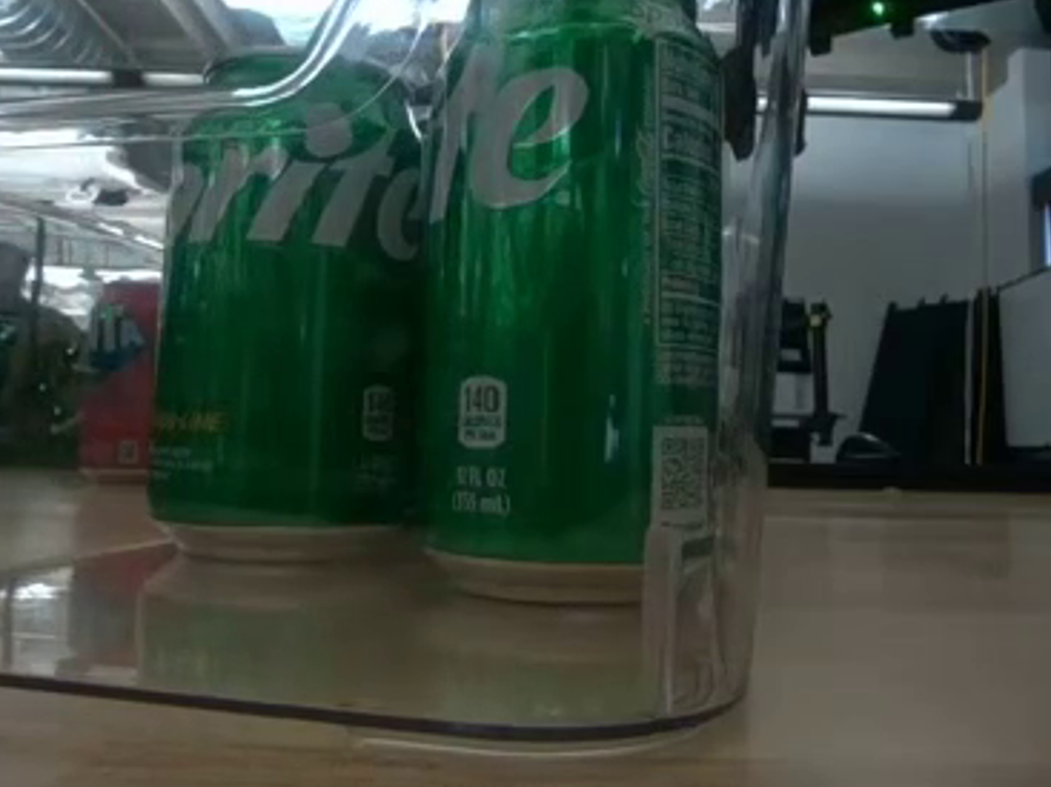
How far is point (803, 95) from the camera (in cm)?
46.6
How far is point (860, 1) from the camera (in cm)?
44.9
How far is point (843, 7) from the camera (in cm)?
45.4
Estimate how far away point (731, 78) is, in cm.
44.0
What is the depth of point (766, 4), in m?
0.483
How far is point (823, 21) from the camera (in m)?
0.465
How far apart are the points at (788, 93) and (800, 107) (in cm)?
1.9
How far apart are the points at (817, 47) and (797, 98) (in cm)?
5.1
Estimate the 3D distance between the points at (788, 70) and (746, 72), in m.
0.025
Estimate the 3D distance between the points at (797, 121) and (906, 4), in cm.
7.3
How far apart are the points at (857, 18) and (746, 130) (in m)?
0.080
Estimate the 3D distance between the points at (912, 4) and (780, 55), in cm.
6.8
